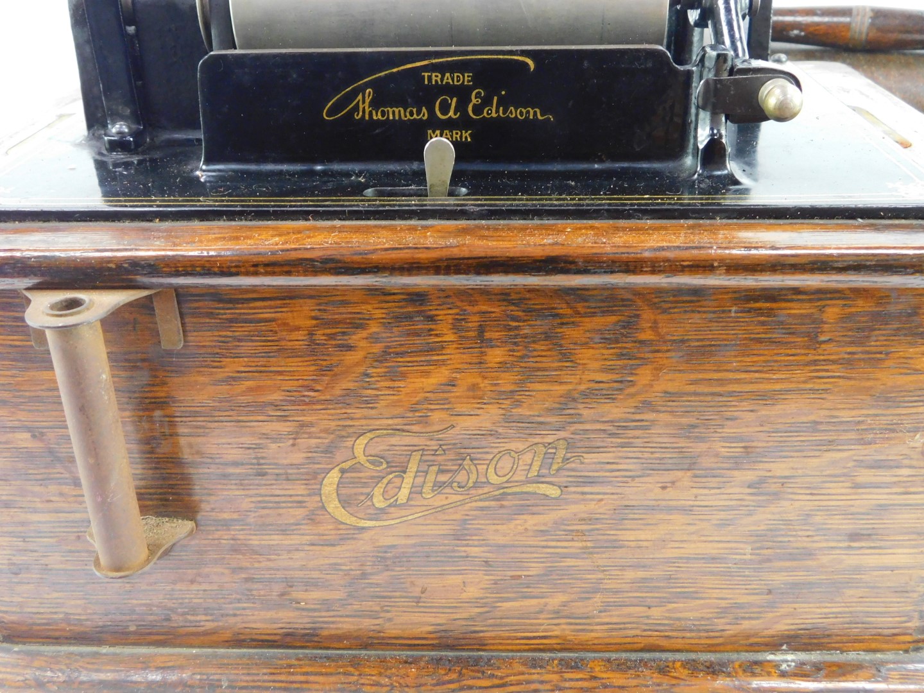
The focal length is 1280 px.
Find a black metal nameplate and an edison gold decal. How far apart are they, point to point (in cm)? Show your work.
Black metal nameplate: at (443, 106), depth ~ 32.6 cm
Edison gold decal: at (434, 478), depth ~ 32.1 cm
Difference in the image plane ~ 9.4 cm
Depth difference = 32.6 - 32.1 = 0.5 cm
Straight-line distance = sqrt(difference in the image plane**2 + depth difference**2) = sqrt(9.4**2 + 0.5**2) = 9.4 cm
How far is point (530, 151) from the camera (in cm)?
33.0
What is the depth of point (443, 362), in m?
0.307
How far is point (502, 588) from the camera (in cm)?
33.5
